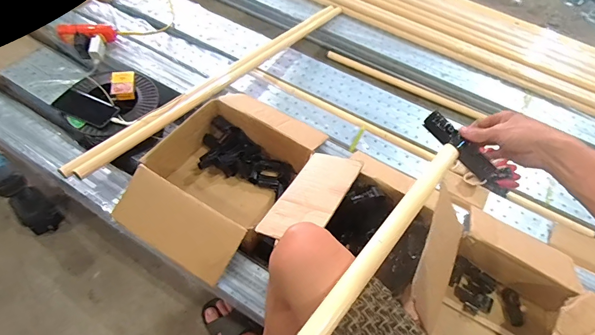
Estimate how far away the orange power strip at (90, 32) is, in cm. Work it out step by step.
Endpoints: (56, 33), (118, 33)
Actual size ~ 19.0 cm
Size in pixels = 118 - 56 = 62 px
Focal length ~ 360 px
Depth = focal length * actual size / size in pixels = 360 * 19.0 / 62 = 110.3 cm
